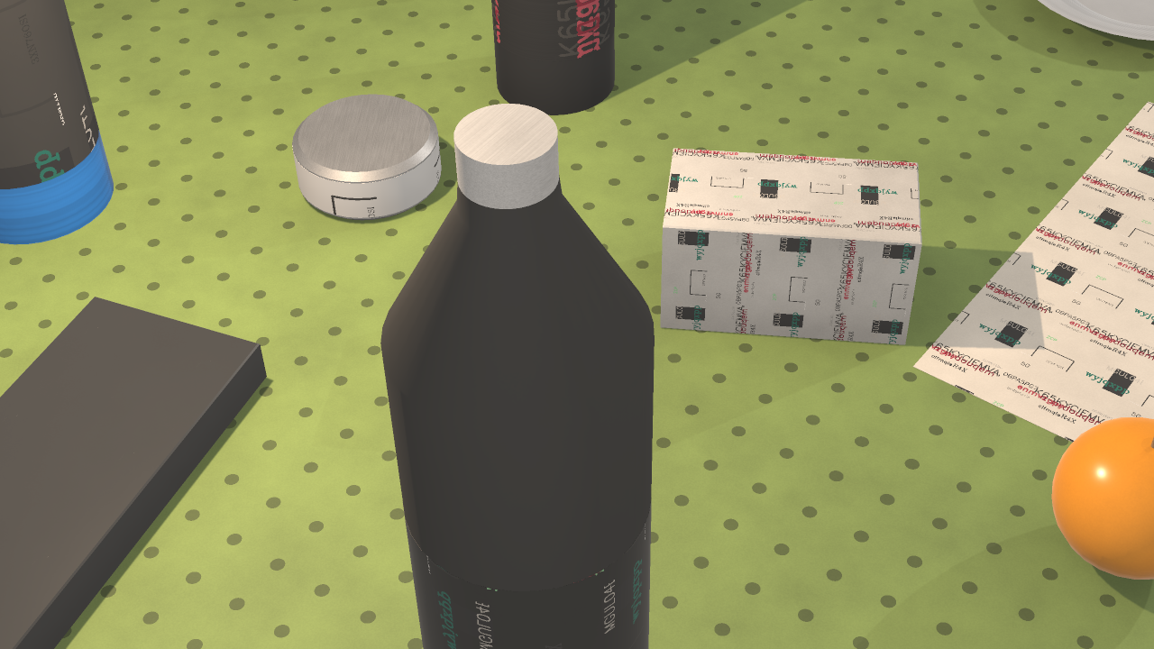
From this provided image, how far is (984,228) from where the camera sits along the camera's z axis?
911 mm

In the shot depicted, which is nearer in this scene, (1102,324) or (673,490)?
(673,490)

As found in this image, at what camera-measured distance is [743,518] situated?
29.80 inches

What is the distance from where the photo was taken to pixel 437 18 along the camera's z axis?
3.564 ft

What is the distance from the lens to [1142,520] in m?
0.68

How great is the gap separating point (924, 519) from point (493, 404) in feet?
1.12

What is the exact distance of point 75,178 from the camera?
2.978ft

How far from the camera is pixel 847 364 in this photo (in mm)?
832

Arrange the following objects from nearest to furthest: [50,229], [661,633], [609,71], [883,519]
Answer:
1. [661,633]
2. [883,519]
3. [50,229]
4. [609,71]

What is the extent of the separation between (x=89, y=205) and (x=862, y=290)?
445mm

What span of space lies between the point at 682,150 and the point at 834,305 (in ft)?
0.38

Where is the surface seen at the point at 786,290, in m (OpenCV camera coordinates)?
(0.108, -0.017, 0.826)

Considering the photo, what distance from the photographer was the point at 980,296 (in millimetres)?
869

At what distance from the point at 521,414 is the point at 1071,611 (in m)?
0.35

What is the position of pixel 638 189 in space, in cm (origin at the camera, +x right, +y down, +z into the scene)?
(3.6, -8.0, 94.4)

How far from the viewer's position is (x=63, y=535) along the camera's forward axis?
2.377 feet

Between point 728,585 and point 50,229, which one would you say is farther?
point 50,229
